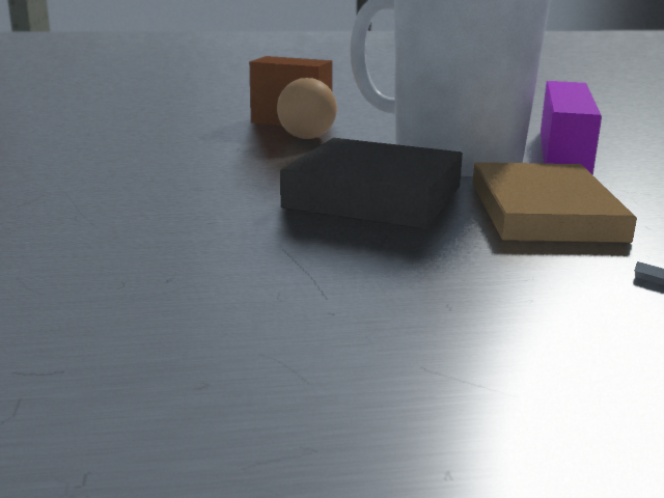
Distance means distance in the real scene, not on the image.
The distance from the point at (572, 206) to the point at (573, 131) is 9.8 cm.
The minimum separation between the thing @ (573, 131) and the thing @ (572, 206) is 1.9 cm.
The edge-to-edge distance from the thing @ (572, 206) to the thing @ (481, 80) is 1.6 cm.
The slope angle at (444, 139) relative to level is 87 deg.
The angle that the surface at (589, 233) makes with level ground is 90 deg.
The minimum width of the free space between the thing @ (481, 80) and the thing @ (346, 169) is 2.0 cm.
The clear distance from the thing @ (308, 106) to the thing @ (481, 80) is 1.6 cm.
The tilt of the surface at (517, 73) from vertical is 3 deg.
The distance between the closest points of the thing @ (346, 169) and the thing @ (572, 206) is 0.8 cm.
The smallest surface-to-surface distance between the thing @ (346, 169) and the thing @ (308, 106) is 6.1 cm.
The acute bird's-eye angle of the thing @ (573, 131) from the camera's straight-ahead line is 12 deg.
